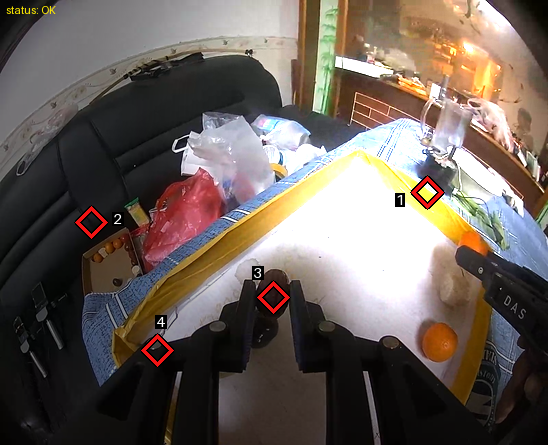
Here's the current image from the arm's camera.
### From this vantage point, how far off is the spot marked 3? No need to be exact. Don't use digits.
four inches

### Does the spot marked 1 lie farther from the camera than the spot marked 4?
yes

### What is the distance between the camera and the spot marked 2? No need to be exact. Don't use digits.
twenty-one inches

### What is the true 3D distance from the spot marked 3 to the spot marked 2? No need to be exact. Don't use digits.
twenty-nine inches

